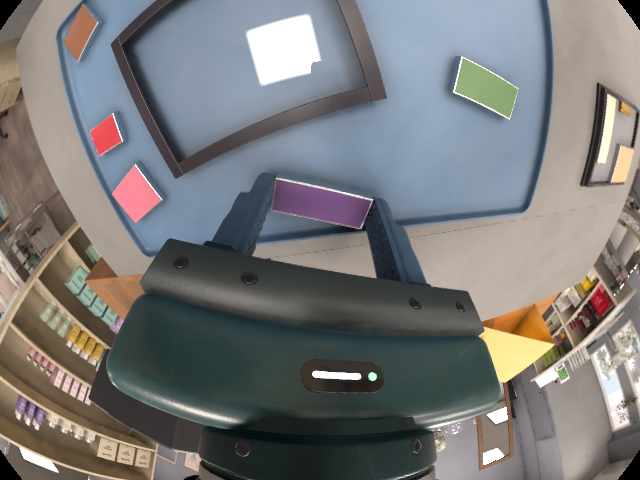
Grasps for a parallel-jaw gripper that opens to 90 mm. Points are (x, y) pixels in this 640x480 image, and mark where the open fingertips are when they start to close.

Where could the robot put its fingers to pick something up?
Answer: [[118, 166], [158, 219]]

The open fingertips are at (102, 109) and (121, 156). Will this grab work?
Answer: Yes

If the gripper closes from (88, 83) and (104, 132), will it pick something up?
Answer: No

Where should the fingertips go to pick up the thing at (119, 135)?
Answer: [[100, 108], [118, 159]]

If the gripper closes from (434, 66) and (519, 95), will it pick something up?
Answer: Yes

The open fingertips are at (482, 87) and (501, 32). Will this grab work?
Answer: No

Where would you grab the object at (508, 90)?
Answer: [[473, 120], [489, 56]]

